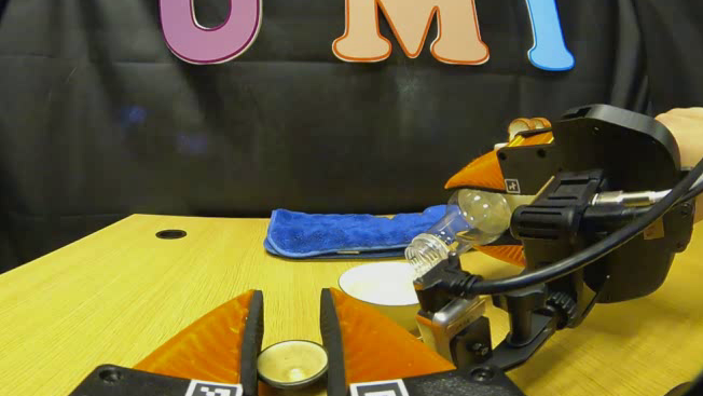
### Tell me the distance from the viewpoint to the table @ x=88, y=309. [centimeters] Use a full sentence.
Along the camera's viewing axis, the table @ x=88, y=309 is 25.0cm out.

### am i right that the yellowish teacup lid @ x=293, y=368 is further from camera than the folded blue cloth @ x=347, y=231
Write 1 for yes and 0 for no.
0

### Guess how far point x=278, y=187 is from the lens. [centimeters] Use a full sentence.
In this image, the depth of point x=278, y=187 is roughly 69.2cm.

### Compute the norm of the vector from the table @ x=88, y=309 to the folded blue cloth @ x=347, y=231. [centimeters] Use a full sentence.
The folded blue cloth @ x=347, y=231 lies at a distance from the table @ x=88, y=309 of about 34.8cm.

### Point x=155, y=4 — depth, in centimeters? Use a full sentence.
Point x=155, y=4 lies at roughly 52.6cm from the camera.

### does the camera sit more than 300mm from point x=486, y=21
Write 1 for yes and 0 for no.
1

